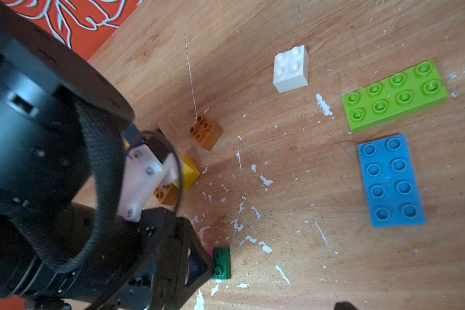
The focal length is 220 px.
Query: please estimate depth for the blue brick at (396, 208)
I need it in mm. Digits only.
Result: 166
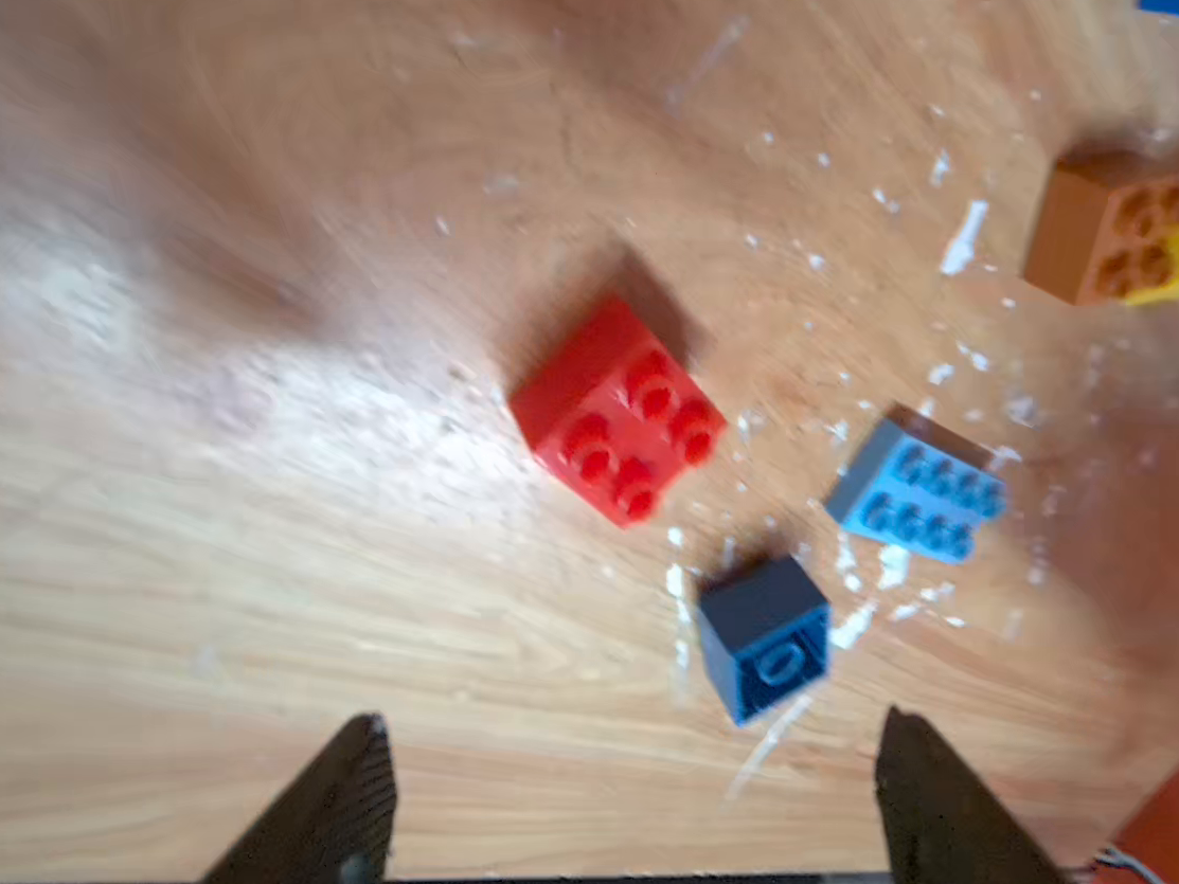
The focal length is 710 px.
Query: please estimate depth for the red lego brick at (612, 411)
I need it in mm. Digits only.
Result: 135
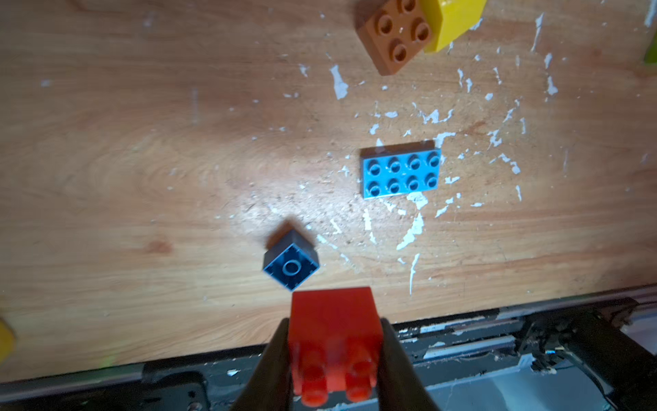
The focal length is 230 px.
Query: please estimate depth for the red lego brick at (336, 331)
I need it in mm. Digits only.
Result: 78
